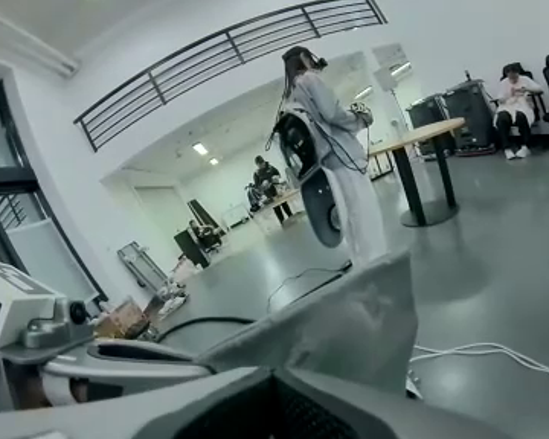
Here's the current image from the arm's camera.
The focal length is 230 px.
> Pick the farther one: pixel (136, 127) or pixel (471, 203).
Pixel (136, 127) is further.
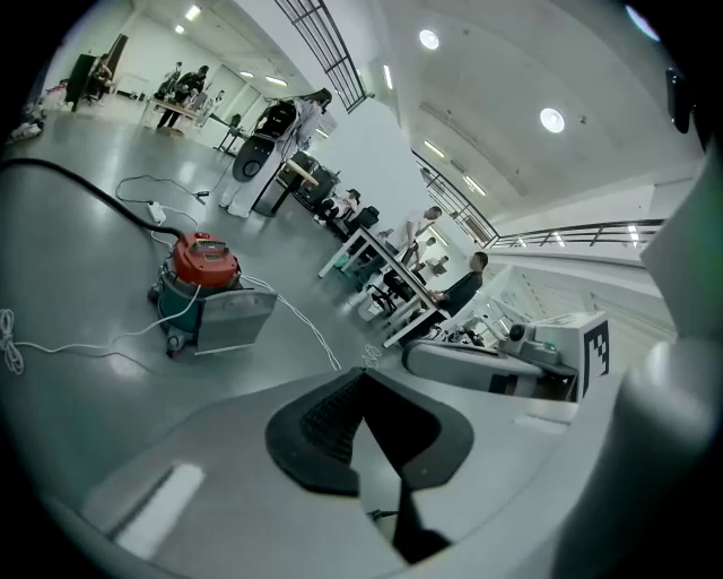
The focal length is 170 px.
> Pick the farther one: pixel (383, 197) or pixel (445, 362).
Pixel (383, 197) is further.
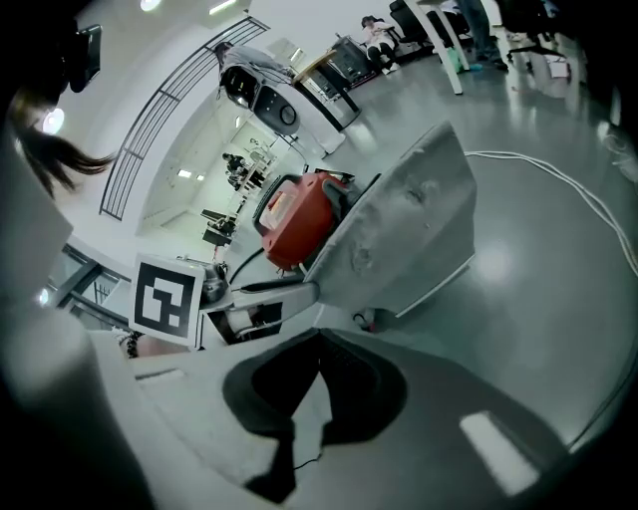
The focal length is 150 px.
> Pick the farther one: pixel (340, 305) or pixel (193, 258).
Pixel (193, 258) is further.
